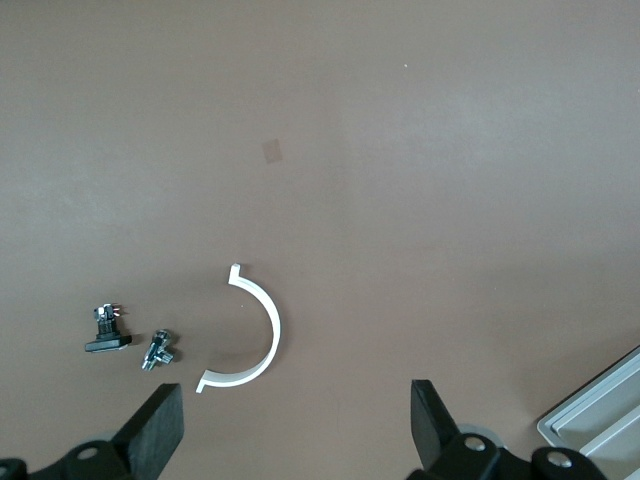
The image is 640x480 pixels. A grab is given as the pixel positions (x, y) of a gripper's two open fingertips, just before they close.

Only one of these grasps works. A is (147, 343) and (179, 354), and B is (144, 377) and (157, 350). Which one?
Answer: A

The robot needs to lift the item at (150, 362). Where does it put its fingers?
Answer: [[144, 344], [180, 359]]

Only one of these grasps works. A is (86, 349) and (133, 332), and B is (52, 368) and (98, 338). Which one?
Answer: A

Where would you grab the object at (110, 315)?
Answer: [[84, 353], [132, 325]]

